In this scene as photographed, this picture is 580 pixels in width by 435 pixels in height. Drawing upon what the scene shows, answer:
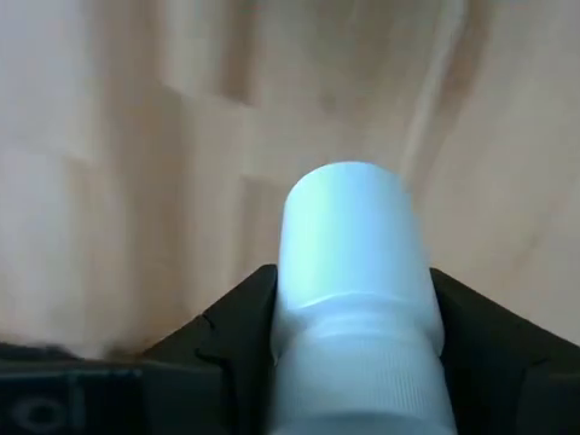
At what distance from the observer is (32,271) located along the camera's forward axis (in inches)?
10.68

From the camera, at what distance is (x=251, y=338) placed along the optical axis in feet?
0.237

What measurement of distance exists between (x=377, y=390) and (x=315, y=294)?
0.072 feet

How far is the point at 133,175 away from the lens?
0.229m

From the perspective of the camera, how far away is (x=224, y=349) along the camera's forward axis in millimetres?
63

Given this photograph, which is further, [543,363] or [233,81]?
[233,81]

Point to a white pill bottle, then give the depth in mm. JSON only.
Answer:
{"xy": [352, 259], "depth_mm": 82}

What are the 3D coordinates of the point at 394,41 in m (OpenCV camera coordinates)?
(0.049, -0.083, 0.180)

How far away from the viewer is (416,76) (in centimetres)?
18.7

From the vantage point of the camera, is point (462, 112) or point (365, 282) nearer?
point (365, 282)

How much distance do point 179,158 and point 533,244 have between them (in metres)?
0.213

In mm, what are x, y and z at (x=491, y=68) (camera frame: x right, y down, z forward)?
(97, -72, 181)

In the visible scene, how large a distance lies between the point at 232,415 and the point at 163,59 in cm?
17.8

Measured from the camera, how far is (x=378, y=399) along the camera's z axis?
62 millimetres

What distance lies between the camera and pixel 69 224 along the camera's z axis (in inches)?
9.82

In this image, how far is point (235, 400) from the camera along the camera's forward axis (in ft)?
0.219

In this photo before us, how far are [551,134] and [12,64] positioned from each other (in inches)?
10.89

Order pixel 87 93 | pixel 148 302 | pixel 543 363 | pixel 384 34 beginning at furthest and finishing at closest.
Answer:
1. pixel 148 302
2. pixel 87 93
3. pixel 384 34
4. pixel 543 363
